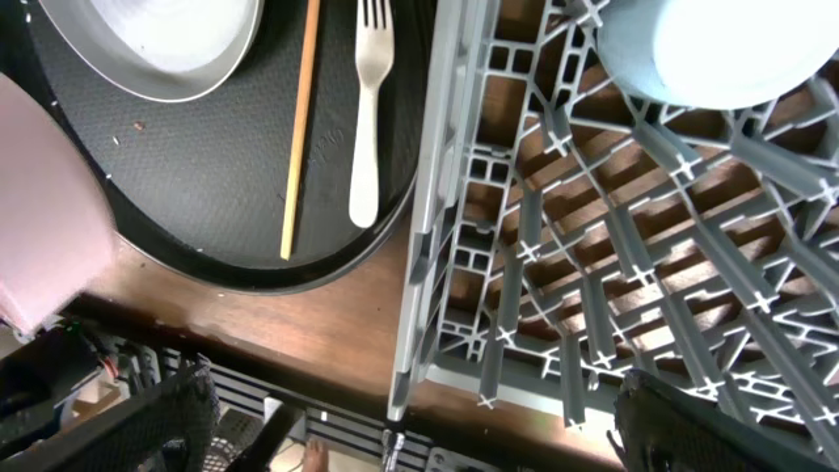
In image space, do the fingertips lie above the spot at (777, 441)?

Yes.

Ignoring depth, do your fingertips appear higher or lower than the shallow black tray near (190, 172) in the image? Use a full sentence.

The fingertips are lower in the image.

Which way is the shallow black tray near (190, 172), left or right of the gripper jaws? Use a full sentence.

To grasp the shallow black tray near (190, 172), the jaws have to slide left.

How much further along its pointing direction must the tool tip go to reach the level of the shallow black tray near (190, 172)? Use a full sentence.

The approach depth from the fingertips to the shallow black tray near (190, 172) is about 27.3 centimetres.

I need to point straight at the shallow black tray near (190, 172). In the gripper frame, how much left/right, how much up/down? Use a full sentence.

The alignment correction needed for the shallow black tray near (190, 172) in the gripper's frame is 19.2 centimetres to the left and 2.9 centimetres down.

